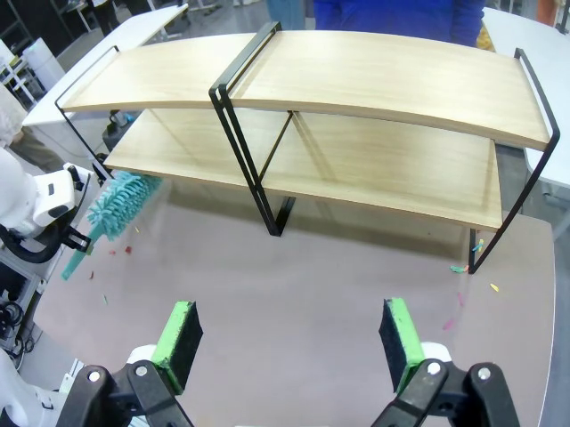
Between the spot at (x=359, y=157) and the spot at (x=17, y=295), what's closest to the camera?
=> The spot at (x=359, y=157)
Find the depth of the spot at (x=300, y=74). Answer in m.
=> Approximately 0.380 meters
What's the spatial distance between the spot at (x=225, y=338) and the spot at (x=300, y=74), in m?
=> Approximately 0.467 meters
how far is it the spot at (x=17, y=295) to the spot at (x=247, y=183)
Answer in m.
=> Approximately 2.122 meters
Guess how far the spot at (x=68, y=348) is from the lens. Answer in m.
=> Approximately 0.600 meters
